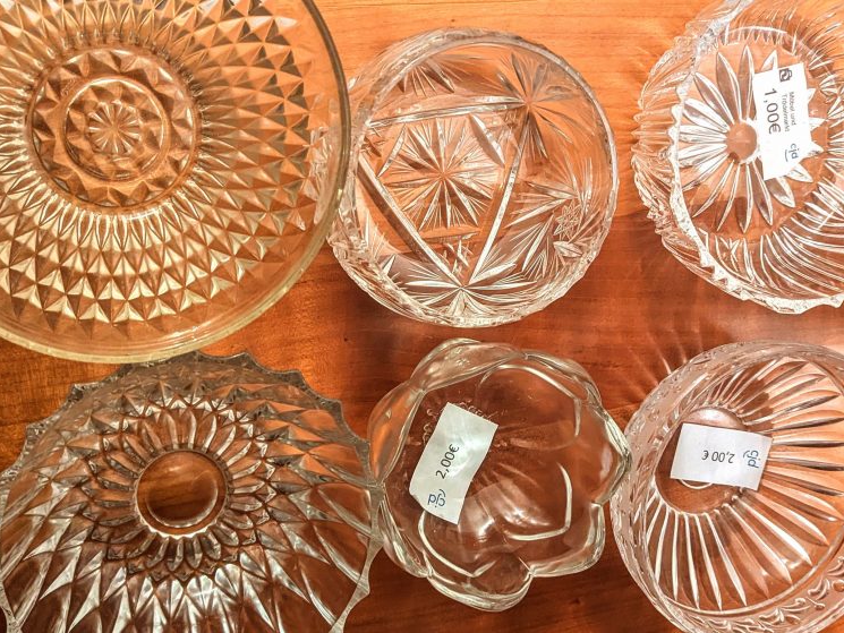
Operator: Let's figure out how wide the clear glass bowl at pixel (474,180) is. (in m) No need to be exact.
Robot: 0.14 m wide.
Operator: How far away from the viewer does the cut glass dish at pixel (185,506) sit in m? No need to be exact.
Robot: The camera is 0.60 m from the cut glass dish at pixel (185,506).
